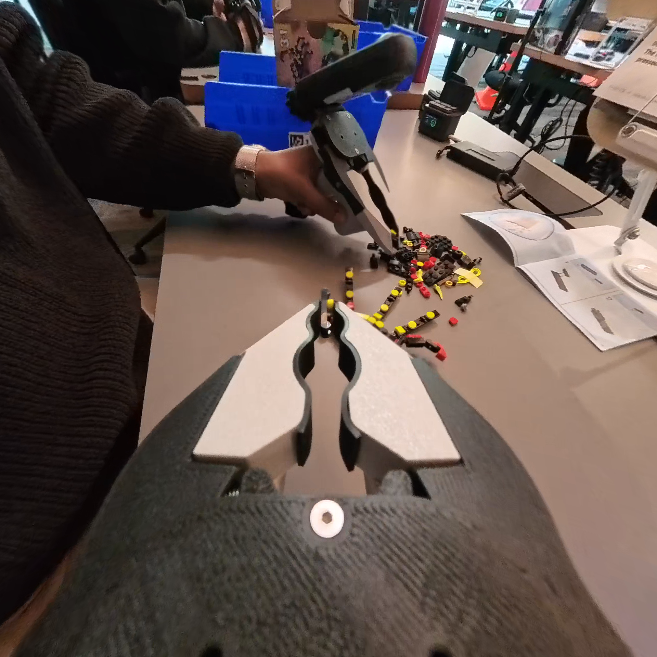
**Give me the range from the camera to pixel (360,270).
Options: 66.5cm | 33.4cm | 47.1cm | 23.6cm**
33.4cm

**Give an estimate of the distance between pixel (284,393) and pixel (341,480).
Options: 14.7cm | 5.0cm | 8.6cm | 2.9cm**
14.7cm

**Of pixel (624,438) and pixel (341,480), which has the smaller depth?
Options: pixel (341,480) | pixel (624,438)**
pixel (341,480)

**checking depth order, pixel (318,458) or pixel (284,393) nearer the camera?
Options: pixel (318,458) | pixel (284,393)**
pixel (284,393)

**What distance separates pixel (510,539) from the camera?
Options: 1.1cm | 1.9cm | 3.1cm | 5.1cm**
5.1cm

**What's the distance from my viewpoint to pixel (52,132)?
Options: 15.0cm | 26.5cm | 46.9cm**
26.5cm

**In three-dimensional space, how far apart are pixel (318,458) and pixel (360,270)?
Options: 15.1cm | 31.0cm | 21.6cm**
21.6cm

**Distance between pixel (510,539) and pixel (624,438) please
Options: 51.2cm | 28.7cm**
28.7cm

